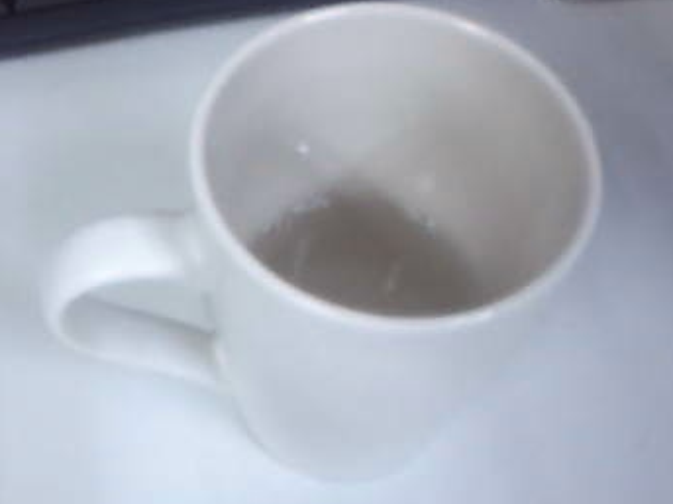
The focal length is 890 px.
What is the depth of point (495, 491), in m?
0.272
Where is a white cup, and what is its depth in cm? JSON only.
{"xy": [389, 151], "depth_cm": 23.8}
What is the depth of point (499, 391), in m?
0.289
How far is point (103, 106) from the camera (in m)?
0.340
